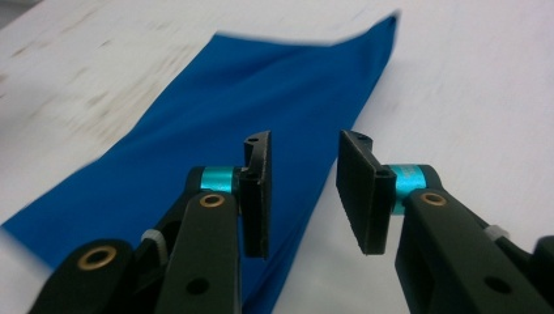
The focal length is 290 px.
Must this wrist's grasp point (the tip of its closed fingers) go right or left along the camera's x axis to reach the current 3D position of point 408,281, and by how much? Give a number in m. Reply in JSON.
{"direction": "right", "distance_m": 0.022}

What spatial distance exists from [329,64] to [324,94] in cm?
3.4

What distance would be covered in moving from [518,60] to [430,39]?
0.182 ft

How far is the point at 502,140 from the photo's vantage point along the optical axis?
0.149 m

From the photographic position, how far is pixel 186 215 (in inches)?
2.50

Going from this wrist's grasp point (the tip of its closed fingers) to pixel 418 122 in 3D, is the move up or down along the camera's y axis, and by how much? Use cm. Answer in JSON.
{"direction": "up", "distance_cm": 2.7}

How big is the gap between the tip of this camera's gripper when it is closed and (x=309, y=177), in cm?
5.0

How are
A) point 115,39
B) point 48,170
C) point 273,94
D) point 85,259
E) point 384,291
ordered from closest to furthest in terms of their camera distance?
point 85,259 < point 384,291 < point 273,94 < point 48,170 < point 115,39

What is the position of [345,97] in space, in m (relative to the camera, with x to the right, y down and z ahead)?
(0.045, -0.039, 0.186)

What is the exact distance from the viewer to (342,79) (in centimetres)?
19.4

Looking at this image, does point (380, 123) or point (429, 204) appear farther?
point (380, 123)

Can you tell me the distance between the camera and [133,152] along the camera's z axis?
0.208 m

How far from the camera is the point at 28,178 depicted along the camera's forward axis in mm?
231

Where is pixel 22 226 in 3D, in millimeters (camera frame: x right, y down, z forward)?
(-170, 47, 189)

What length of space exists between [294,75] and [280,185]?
8.5 cm

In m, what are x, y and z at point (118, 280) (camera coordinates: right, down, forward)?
(-0.027, 0.021, 0.048)

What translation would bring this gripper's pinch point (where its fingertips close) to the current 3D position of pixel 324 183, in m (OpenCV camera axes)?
(0.018, 0.009, 0.048)

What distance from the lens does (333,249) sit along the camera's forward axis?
13.9cm

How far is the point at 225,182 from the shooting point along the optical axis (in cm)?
8.0

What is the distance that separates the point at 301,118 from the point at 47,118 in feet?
0.866

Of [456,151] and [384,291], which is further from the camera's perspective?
[456,151]

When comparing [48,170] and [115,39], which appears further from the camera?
[115,39]

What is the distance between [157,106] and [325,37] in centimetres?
15.4

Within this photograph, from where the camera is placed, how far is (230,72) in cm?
23.4

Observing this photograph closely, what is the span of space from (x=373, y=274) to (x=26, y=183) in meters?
0.267

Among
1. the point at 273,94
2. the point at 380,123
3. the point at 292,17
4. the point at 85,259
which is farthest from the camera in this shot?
the point at 292,17

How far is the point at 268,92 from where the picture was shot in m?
0.203
